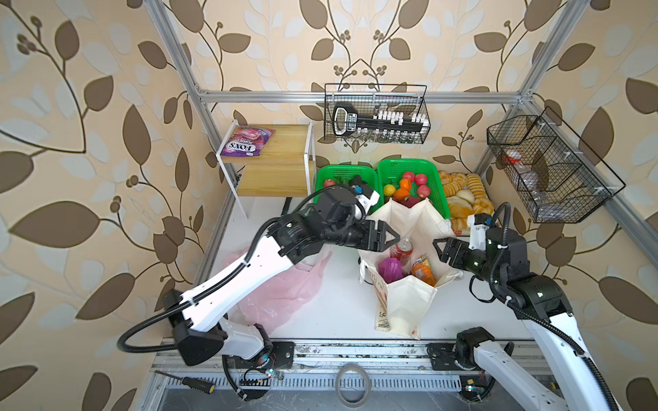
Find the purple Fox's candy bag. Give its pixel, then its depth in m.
(246, 140), 0.851 m
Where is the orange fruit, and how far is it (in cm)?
(405, 183), 113.8 cm
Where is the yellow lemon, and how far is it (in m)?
(389, 189), 1.125 m
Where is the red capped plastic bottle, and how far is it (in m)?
(512, 157), 0.818 m
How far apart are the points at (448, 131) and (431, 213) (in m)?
0.49
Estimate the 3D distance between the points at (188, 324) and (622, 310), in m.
0.95
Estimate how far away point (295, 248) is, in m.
0.43
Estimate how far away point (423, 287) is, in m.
0.61
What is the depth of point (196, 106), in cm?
94.2
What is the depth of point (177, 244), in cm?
85.8
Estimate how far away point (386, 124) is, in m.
0.85
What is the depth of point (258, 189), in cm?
96.2
